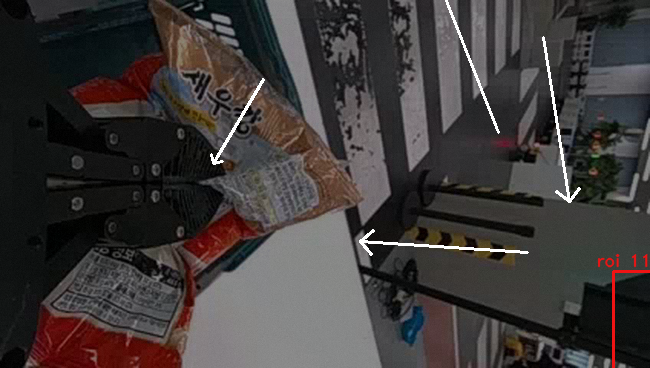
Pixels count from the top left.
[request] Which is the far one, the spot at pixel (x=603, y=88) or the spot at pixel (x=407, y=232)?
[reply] The spot at pixel (x=603, y=88).
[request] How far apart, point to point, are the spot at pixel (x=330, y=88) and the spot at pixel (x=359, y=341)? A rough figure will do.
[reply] ~1.3 metres.
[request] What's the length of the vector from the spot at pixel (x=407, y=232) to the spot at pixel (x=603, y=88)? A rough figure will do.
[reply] ~12.8 metres.
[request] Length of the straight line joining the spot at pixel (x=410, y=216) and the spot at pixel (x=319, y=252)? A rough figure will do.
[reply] ~2.2 metres.
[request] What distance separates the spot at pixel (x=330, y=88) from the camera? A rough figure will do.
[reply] ~1.7 metres.
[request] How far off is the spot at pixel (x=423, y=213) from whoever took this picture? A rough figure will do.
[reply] ~2.6 metres.
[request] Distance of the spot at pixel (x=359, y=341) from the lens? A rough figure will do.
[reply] ~0.8 metres.
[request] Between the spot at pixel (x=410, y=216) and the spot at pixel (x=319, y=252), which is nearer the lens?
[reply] The spot at pixel (x=319, y=252).
